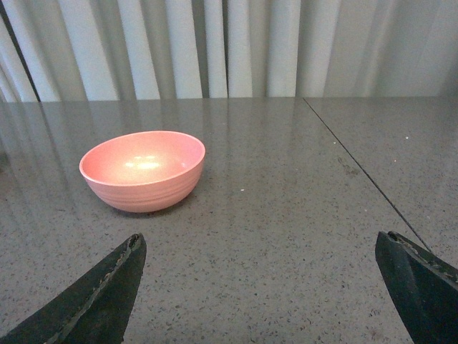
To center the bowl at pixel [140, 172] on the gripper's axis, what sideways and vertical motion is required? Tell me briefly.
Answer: Move 12.6 cm to the left and 11.5 cm down.
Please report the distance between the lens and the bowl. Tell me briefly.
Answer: The bowl sits about 37.6 cm away.
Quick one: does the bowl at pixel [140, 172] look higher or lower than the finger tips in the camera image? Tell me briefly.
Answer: The bowl at pixel [140, 172] is higher in the camera image.
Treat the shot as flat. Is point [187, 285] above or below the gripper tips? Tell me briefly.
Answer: In the shot, point [187, 285] is below the gripper tips.
